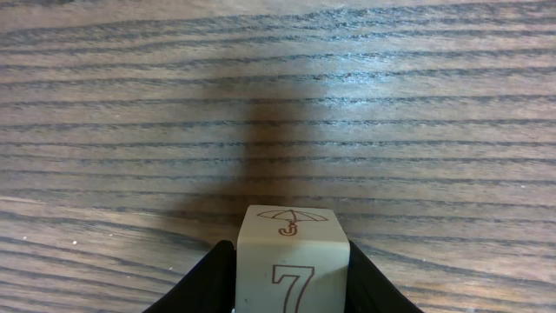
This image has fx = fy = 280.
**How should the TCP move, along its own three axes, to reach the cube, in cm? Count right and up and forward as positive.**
[+0.5, +1.8, -1.2]

